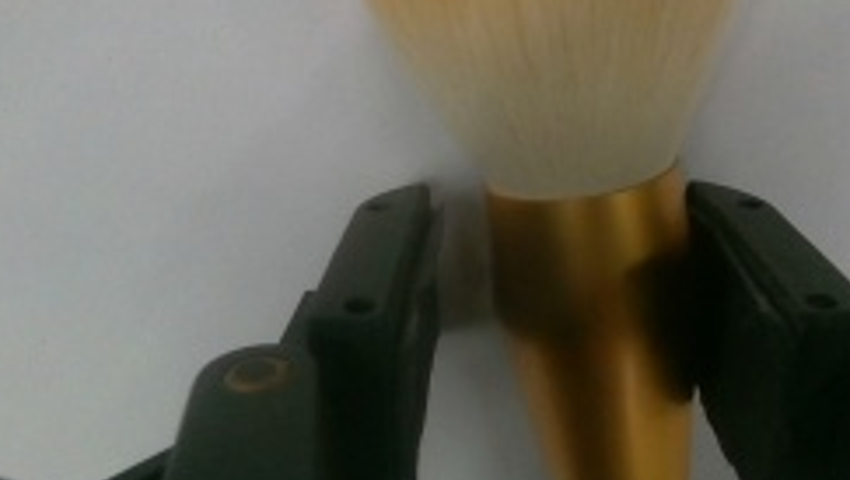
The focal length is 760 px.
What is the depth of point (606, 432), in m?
0.078
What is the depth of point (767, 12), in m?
0.103
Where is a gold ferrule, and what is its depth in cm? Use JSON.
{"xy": [585, 254], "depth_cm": 7.2}
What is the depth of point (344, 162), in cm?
10.5
